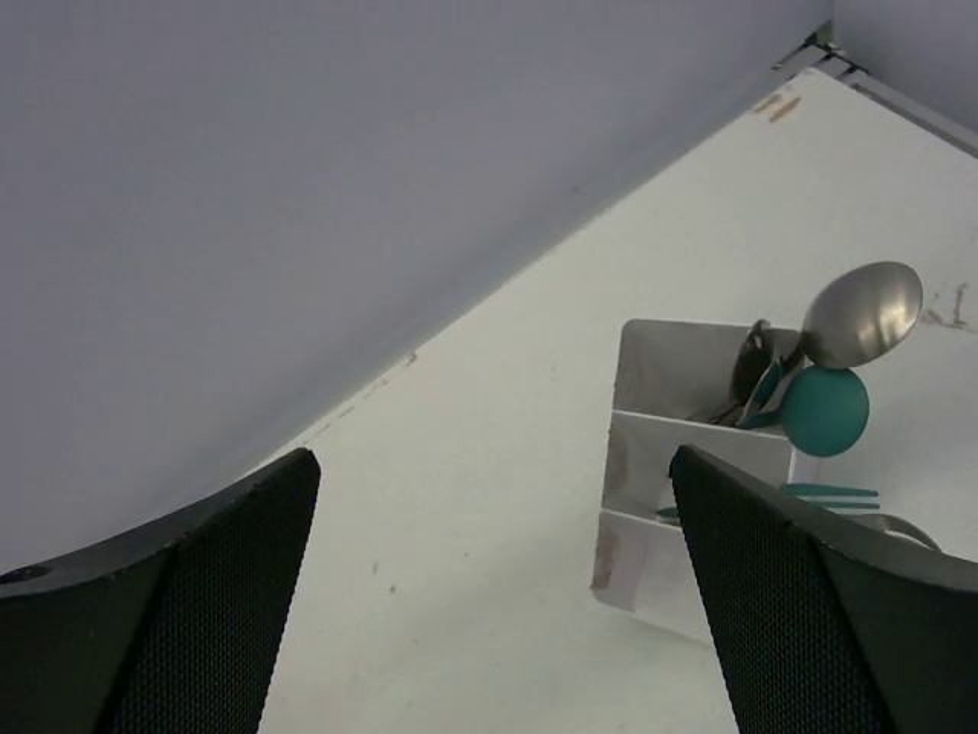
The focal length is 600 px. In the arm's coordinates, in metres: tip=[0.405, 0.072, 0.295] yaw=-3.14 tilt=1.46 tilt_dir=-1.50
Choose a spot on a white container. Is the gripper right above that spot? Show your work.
White container: pixel (645, 442)
Spot straight below the gripper: (729, 625)
Gap right in the image ~ -0.012 m
Gap up in the image ~ 0.086 m
Image right, in the arm's axes = (cos(yaw), sin(yaw)) = (cos(-3.14), sin(-3.14)) = (-1.000, -0.002)
Image up, in the arm's axes = (-sin(yaw), cos(yaw)) = (0.002, -1.000)
Move = gap right * image right + gap up * image up = -0.012 * (-1.000, -0.002) + 0.086 * (0.002, -1.000) = (0.012, -0.086) m
Goal = tip + move = (0.405, 0.072) + (0.012, -0.086) = (0.417, -0.014) m
Length of the move = sqrt(0.012**2 + (-0.086)**2) = 0.087 m
Lined up (within 0.02 m)? 0.087 >= 0.02, so no
